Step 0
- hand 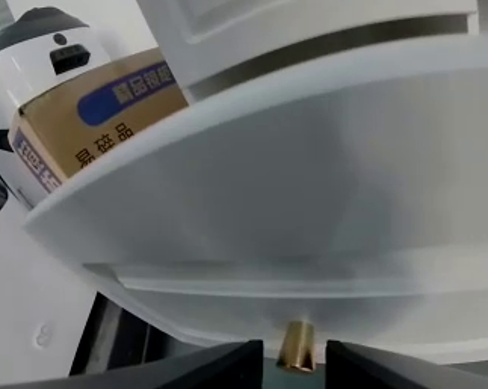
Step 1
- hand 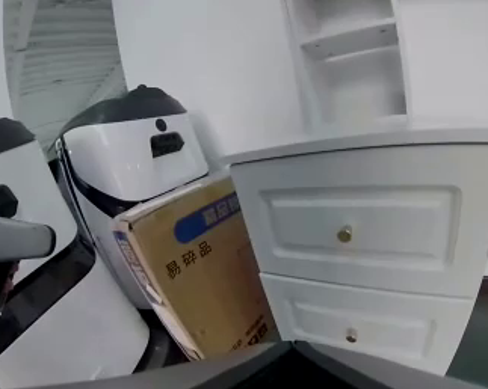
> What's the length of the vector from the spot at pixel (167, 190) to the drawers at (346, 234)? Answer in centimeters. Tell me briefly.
75.2 centimetres
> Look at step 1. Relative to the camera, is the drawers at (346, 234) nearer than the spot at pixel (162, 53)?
Yes.
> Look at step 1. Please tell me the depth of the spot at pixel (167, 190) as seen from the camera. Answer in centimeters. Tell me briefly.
Depth: 89.7 centimetres.
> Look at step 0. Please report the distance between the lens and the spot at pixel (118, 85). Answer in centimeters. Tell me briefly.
Maybe 50.7 centimetres.
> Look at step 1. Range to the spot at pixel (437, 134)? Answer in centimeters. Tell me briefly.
Roughly 18.8 centimetres.
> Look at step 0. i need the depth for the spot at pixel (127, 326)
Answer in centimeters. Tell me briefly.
Maybe 53.7 centimetres.
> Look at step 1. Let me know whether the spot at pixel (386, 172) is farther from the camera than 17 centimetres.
Yes.
